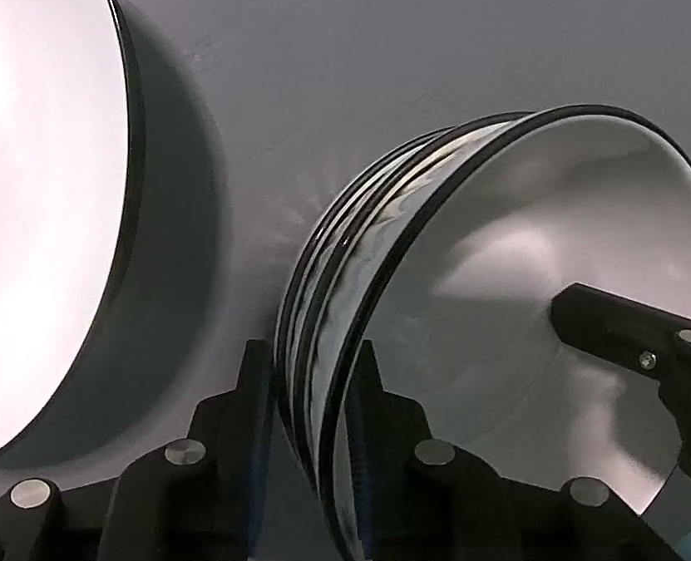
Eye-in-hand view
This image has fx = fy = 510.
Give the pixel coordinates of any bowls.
484,320
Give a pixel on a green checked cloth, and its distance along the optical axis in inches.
I don't see a green checked cloth.
